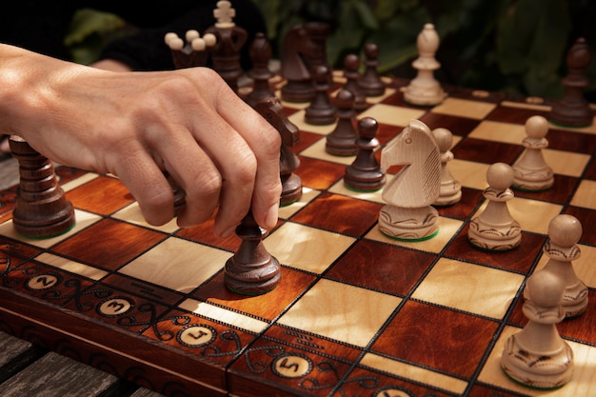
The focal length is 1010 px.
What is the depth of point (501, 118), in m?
0.744
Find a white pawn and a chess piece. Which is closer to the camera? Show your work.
White pawn: pixel (540, 337), depth ≈ 43.5 cm
Chess piece: pixel (411, 185), depth ≈ 54.6 cm
Depths: 43.5 < 54.6
Answer: white pawn
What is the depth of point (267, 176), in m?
0.480
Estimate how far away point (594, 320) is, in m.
0.471
